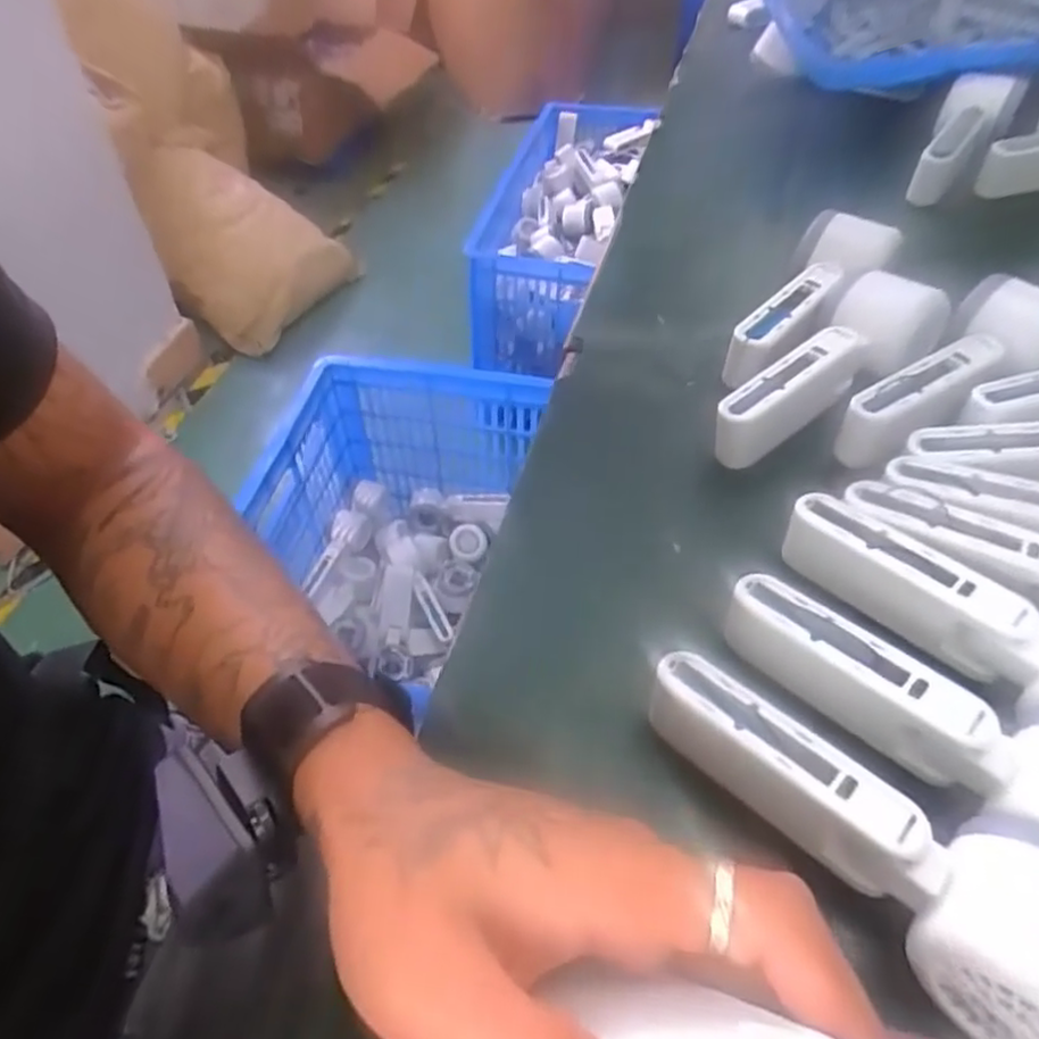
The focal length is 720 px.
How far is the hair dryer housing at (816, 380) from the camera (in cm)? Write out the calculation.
Edges: (713, 450), (948, 298)
Actual span ≈ 16.0 cm
Span in pixels = √((948 − 713)² + (450 − 298)²) = 280 px
Distance from the camera = focal length × actual span / span in pixels = 720 × 16.0 / 280 = 41.1 cm
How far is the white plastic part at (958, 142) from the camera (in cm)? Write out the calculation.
Edges: (995, 75), (929, 205)
Actual span ≈ 11.9 cm
Span in pixels = √((995 − 929)² + (205 − 75)²) = 146 px
Distance from the camera = focal length × actual span / span in pixels = 720 × 11.9 / 146 = 58.7 cm
